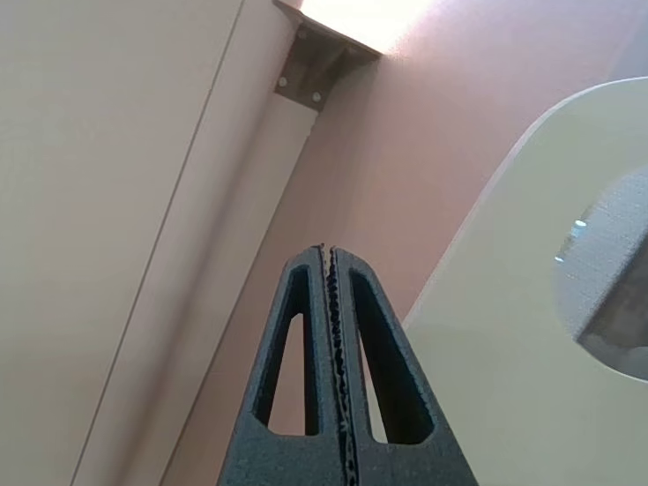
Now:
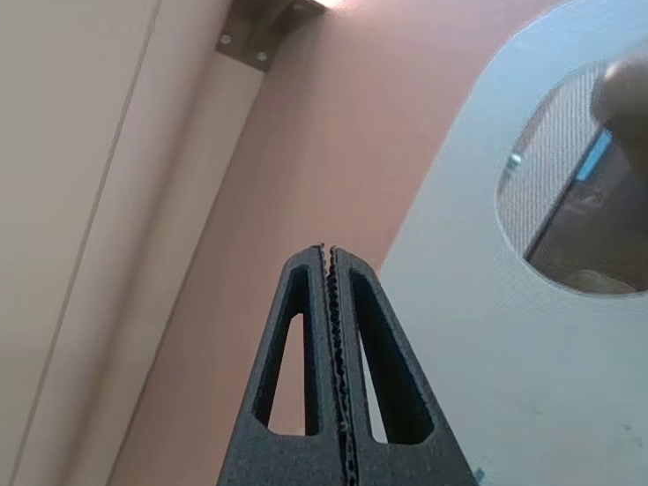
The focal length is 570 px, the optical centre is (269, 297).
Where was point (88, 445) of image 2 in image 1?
[139, 461]
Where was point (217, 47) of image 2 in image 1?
[275, 89]
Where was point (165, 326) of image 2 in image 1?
[215, 349]
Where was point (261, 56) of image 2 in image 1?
[315, 96]
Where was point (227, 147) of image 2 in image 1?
[280, 181]
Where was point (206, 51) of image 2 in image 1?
[265, 95]
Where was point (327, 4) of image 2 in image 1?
[382, 51]
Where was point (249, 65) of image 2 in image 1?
[303, 105]
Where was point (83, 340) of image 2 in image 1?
[141, 361]
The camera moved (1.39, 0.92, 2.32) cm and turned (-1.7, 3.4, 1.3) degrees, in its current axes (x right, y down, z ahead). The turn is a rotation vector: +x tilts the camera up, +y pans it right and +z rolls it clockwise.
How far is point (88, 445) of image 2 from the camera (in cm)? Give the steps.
Match in image 1: (139, 461)
Lens distortion: small
With the camera's turn undone = (139, 461) rotated by (1.7, -3.4, -1.3) degrees = (108, 448)
Shift in x = 108 - 88 = 20 px
Pixels from centre = 108 - 269 = -161 px
Depth = (focal length × move right - pixels from centre × move ahead) / shift = (570 × 1.39 - (-161) × 2.32) / 20 = (792.3 - (-373.52)) / 20 = 1165.82 / 20 = 58.3 cm
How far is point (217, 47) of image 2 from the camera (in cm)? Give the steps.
Match in image 1: (275, 89)
Lens distortion: small
With the camera's turn undone = (275, 89) rotated by (1.7, -3.4, -1.3) degrees = (236, 70)
Shift in y = 70 - 47 = 23 px
Pixels from centre = 70 - 297 = -227 px
Depth = (focal length × move down - pixels from centre × move ahead) / shift = (570 × 0.92 - (-227) × 2.32) / 23 = (524.4 - (-526.64)) / 23 = 1051.04 / 23 = 45.7 cm
